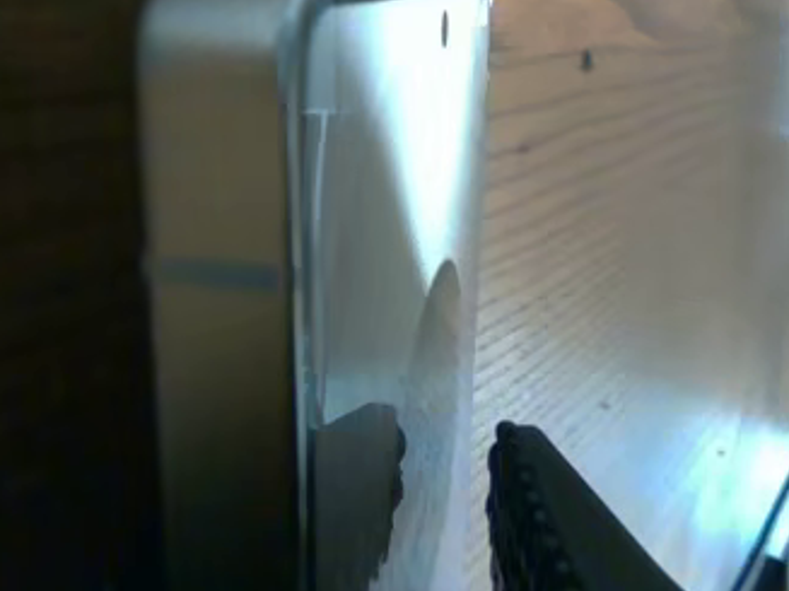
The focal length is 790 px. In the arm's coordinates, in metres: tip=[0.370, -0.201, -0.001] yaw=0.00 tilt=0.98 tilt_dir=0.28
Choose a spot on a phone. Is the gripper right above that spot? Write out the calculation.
Phone: pixel (310, 61)
Going straight down, the gripper lands at: (379, 463)
Error right in the image ≈ -0.018 m
Error up in the image ≈ 0.050 m
Image right, in the arm's axes = (cos(yaw), sin(yaw)) = (cos(0.00), sin(0.00)) = (1.000, 0.000)
Image up, in the arm's axes = (-sin(yaw), cos(yaw)) = (0.000, 1.000)
Move = error right × image right + error up × image up = -0.018 × (1.000, 0.000) + 0.050 × (0.000, 1.000) = (-0.018, 0.050) m
Goal = tip + move = (0.370, -0.201) + (-0.018, 0.050) = (0.352, -0.151) m
Distance to move = √((-0.018)² + 0.050²) = 0.053 m
Lined up (within 0.02 m)? 0.053 ≥ 0.02, so no
